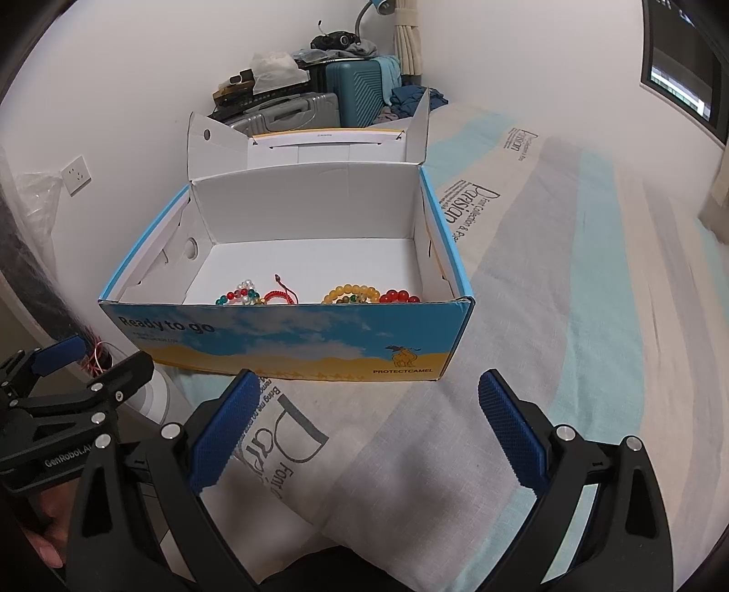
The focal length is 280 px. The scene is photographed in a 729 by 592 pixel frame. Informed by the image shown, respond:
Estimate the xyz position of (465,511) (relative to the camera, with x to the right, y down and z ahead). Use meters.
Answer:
(0.078, 0.180, 0.175)

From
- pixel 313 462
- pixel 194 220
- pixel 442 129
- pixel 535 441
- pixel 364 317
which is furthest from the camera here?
pixel 442 129

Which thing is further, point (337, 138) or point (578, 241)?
point (337, 138)

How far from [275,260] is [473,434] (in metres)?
0.326

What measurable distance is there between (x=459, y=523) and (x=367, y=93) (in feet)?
3.911

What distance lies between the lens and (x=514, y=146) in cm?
75.0

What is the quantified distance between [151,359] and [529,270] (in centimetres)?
44.0

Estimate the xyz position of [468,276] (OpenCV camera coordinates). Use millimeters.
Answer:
(126, -27, 351)

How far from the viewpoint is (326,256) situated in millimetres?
381

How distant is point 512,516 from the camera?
0.165 metres

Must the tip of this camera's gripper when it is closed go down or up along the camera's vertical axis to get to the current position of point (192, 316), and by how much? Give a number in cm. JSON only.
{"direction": "up", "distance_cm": 2.1}

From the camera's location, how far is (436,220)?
0.246 meters

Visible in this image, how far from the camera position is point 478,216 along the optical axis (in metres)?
0.463

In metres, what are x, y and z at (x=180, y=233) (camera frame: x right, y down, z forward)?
(-0.266, -0.088, 0.318)

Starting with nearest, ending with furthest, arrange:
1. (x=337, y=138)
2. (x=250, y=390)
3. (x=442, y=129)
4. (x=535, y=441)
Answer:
(x=535, y=441), (x=250, y=390), (x=337, y=138), (x=442, y=129)

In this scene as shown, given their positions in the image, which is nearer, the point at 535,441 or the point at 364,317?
the point at 535,441

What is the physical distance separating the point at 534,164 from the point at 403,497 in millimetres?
886

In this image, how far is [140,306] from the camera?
0.176 meters

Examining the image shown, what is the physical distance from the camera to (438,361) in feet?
0.764

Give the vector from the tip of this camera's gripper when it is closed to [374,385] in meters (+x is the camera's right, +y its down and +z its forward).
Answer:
(0.001, 0.048, 0.128)

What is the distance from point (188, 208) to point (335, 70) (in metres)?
0.804

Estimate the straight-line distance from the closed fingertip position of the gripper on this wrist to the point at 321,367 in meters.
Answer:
0.121

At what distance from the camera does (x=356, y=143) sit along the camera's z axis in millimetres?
517

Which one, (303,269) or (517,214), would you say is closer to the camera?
(303,269)

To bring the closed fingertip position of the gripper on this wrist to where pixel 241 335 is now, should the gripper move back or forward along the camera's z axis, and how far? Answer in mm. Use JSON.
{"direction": "forward", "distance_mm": 73}

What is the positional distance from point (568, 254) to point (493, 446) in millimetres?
364

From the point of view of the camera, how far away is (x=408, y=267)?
1.199 ft
